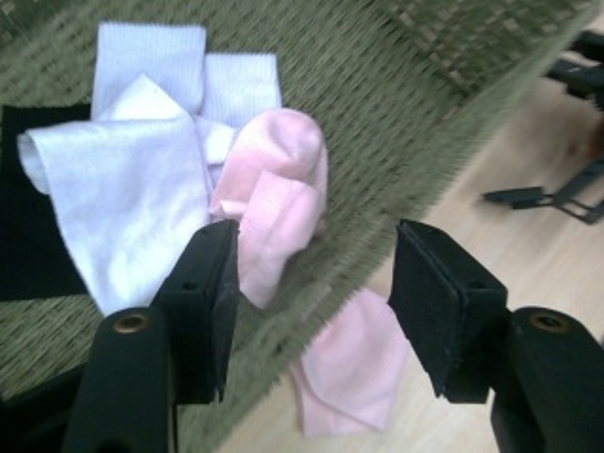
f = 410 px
<question>Is point (282, 435) located more distant from the camera compared to the white sock seen at (127, 193)? (yes/no)</question>
<answer>yes</answer>
<question>So how far away from us is the pink sock seen at (280, 202) in this picture in mm? Tell me briefly.</question>
<answer>212 millimetres or so.</answer>
<question>Checking: how far is point (369, 82) from my camera right now in mm? Tell me briefly.</question>
<answer>That's 307 millimetres.</answer>
<question>How much distance separates the camera from point (544, 34) in mm? Tell me briefly.</question>
<answer>Around 245 millimetres.</answer>
<question>I want to know how far the pink sock seen at (280, 202) is from the white sock seen at (127, 193). Answer in mm. Tell me briefly.</question>
<answer>80 millimetres</answer>
<question>Tell me the distance from the viewpoint to point (91, 99). Answer in mm. Tell me briefly.</question>
<answer>Close to 258 millimetres.</answer>
<question>how far away is point (268, 83) from the camera in this shot
Answer in mm. Tell me briefly.</question>
<answer>Looks like 279 millimetres.</answer>
<question>What is the depth value of point (535, 333) in mm? Tell me briefly.</question>
<answer>67 millimetres, roughly.</answer>
